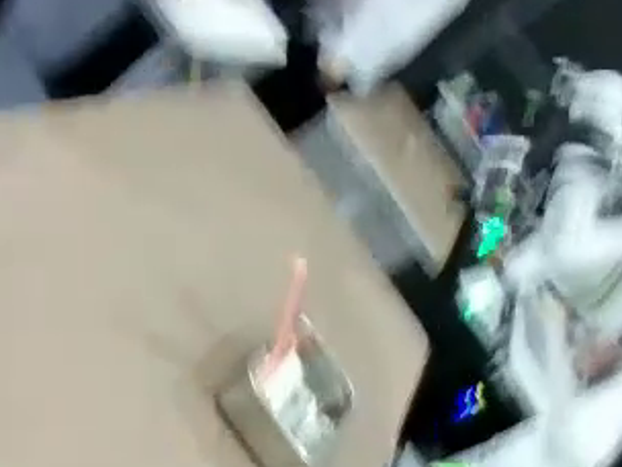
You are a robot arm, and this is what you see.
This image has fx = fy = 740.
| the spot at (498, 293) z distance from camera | 2242 mm |
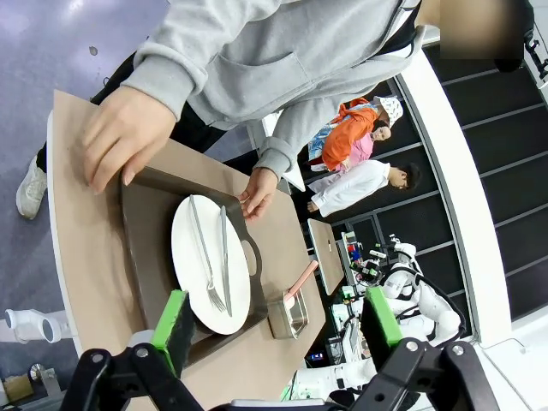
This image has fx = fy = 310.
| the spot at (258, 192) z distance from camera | 715 mm |
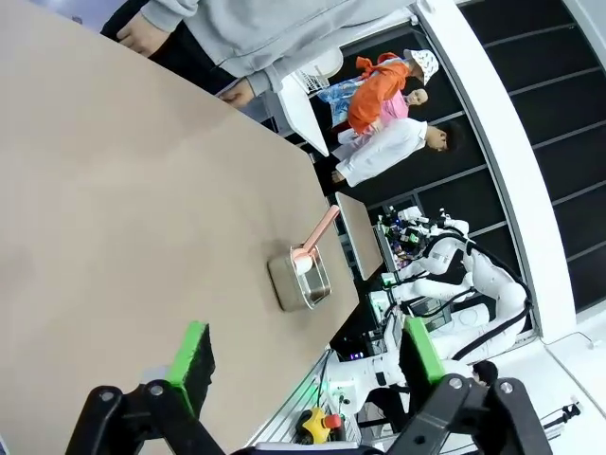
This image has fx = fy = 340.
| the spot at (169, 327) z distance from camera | 356 mm |
